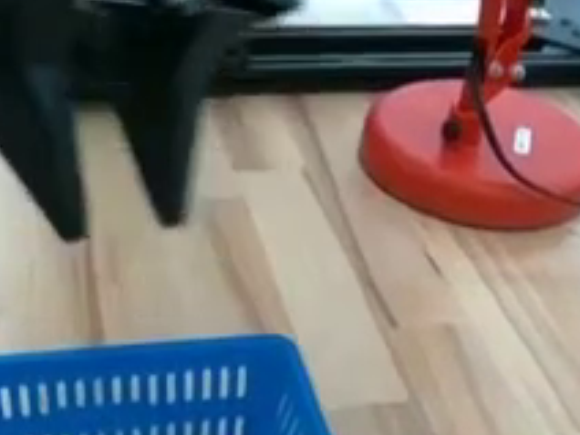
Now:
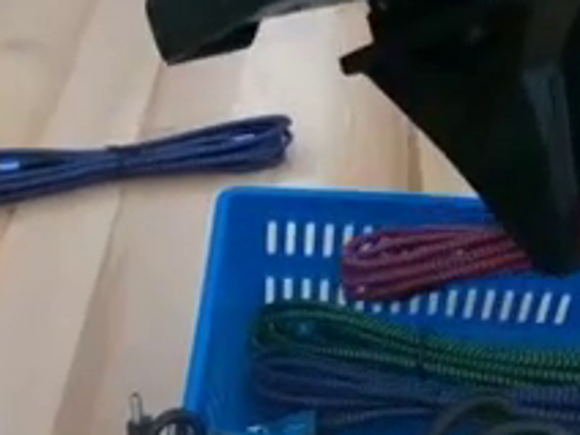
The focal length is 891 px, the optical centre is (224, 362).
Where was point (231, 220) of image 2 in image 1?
out of view
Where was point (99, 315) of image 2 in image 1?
out of view
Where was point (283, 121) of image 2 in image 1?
out of view
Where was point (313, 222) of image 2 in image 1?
out of view
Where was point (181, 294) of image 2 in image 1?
out of view
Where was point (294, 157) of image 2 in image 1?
out of view
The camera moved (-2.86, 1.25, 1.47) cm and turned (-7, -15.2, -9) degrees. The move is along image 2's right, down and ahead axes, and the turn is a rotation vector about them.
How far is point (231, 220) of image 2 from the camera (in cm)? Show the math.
Same point in image 1: out of view, so can't triangulate
Estimated depth ≈ 32.0 cm
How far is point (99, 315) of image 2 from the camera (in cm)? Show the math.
Same point in image 1: out of view, so can't triangulate
Estimated depth ≈ 36.0 cm
